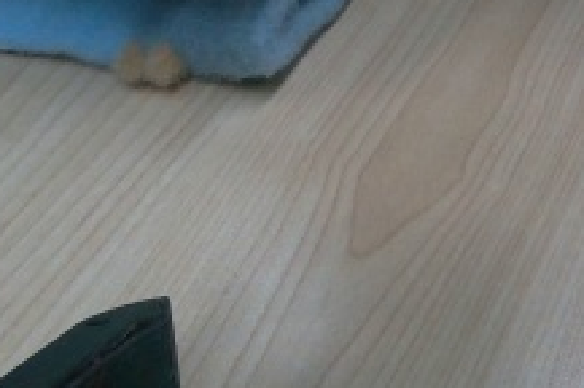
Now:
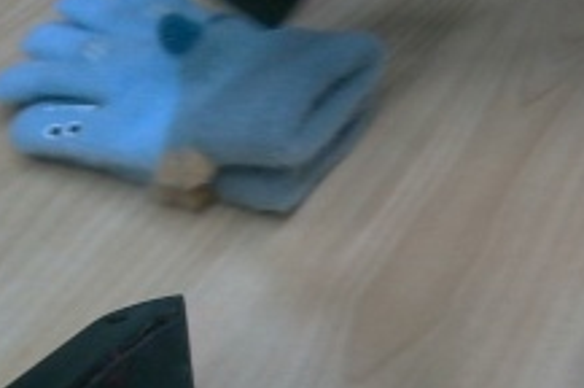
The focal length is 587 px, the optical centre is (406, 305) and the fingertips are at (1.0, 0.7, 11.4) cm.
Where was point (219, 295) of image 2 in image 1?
[198, 175]
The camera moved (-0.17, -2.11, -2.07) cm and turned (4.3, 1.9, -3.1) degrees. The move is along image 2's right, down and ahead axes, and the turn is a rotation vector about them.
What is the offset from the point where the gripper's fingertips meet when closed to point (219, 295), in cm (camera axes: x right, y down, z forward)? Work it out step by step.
Match in image 1: (198, 175)
Lens distortion: small
With the camera's turn undone = (198, 175) rotated by (-4.3, -1.9, 3.1) degrees = (185, 208)
Shift in y = 208 - 295 = -87 px
Pixels from centre = 208 - 305 = -97 px
Depth = (focal length * move down - pixels from centre * move ahead) / shift = (587 * (-2.11) - (-97) * (-2.07)) / (-87) = (-1238.57 - 200.79) / (-87) = -1439.36 / (-87) = 16.5 cm
Right of the camera = (x - centre x) * depth / focal length = (219 - 406) * 16.5 / 587 = -5.3 cm
Down from the camera = (y - centre y) * depth / focal length = (295 - 305) * 16.5 / 587 = -0.3 cm
Offset = (right, down, depth) - fingertips = (-5.3, -0.3, 16.5) - (1.0, 0.7, 11.4) = (-6.3, -1.0, 5.1) cm
Would closing now pinch that exact spot? no
